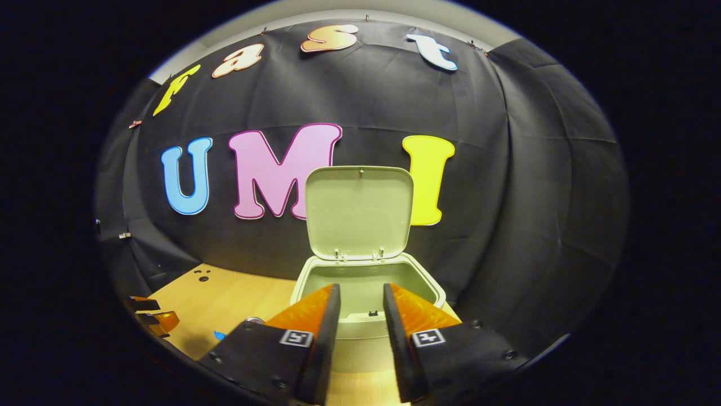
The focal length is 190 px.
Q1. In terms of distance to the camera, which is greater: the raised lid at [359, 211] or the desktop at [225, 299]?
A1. desktop

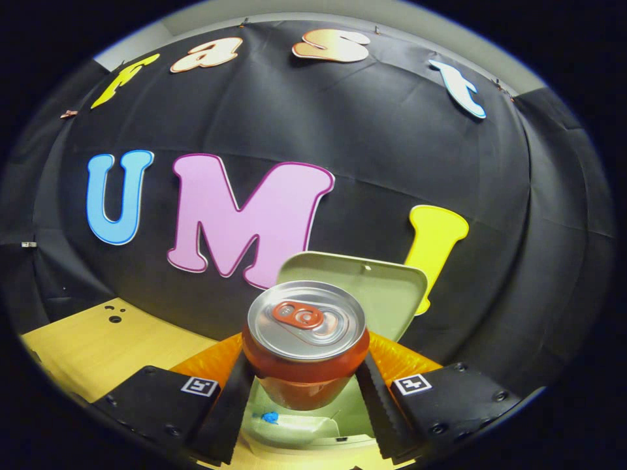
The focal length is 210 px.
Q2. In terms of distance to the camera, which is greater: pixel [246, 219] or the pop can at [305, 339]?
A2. pixel [246, 219]

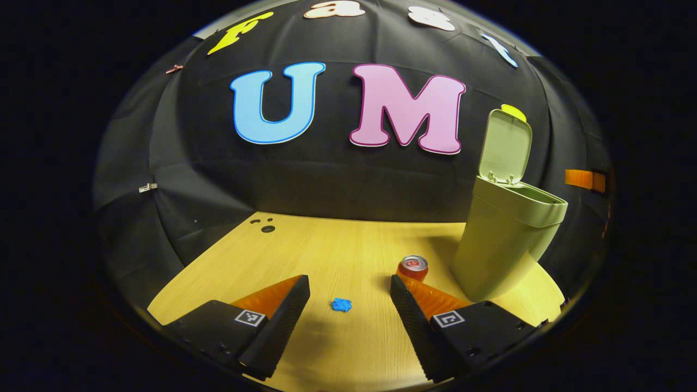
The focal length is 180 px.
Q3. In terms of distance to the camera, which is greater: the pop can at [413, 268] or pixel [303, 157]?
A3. pixel [303, 157]

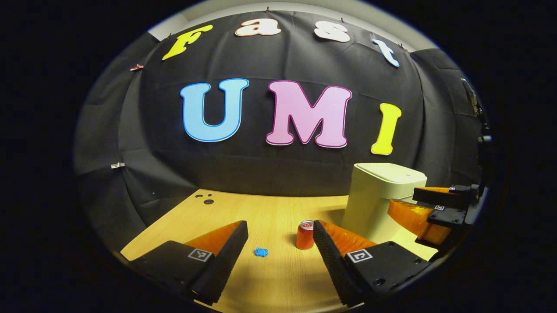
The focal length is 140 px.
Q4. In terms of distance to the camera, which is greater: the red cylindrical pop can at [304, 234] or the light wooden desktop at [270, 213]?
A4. light wooden desktop

